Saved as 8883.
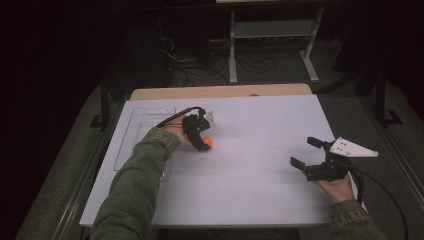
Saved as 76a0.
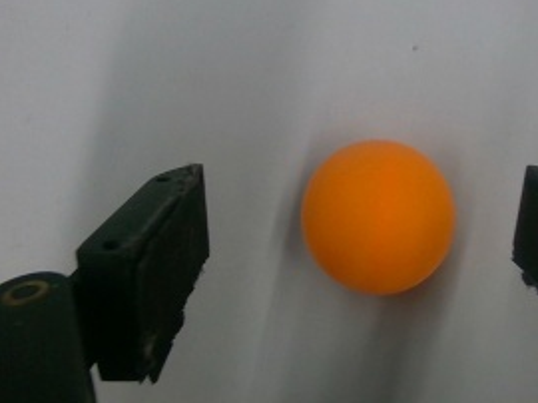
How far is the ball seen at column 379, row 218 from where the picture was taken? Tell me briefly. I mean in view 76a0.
0.108 metres from the camera.
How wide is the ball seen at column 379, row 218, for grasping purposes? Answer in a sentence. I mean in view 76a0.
My estimate is 0.041 metres.
